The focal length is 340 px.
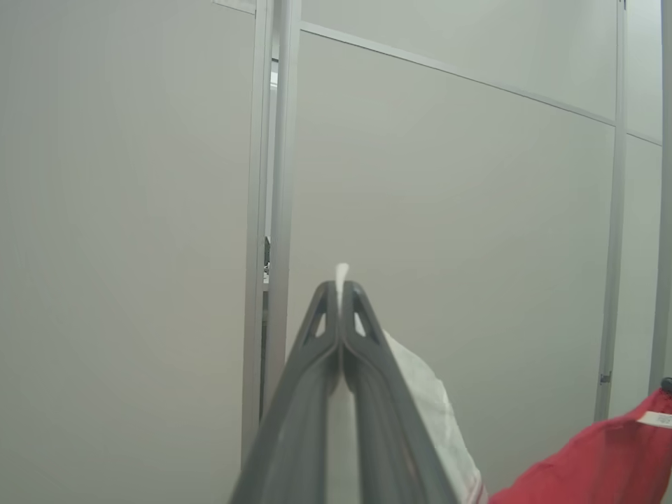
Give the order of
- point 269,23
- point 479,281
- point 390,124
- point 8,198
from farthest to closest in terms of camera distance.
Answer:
1. point 479,281
2. point 390,124
3. point 269,23
4. point 8,198

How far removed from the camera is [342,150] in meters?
0.614

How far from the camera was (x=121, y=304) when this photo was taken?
1.654 ft

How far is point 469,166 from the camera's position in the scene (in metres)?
0.720

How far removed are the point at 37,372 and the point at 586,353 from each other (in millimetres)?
1170

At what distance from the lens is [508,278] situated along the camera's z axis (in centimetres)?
77.2

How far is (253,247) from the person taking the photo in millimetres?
568

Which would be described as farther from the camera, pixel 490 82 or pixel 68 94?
pixel 490 82

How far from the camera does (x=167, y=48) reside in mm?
510

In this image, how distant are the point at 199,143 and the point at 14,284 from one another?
1.026 feet

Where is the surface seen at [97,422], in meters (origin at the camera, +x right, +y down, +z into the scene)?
(-0.353, 0.252, 0.493)

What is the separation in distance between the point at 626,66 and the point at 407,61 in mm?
644

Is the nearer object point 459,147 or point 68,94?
point 68,94

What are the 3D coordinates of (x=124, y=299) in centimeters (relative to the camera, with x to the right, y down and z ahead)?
(-31.1, 7.1, 50.6)

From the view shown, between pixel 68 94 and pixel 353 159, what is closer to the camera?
pixel 68 94

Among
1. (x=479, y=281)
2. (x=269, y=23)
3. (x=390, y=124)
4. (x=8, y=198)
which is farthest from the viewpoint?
(x=479, y=281)

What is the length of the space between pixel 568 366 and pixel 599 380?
0.137m

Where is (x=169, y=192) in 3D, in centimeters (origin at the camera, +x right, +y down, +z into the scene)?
(-24.8, -8.8, 51.7)

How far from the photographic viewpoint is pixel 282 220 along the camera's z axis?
0.576 metres

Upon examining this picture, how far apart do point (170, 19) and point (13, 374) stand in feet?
1.794

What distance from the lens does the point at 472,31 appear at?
0.704m

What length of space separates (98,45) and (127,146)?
0.140 meters

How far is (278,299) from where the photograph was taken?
1.928 ft
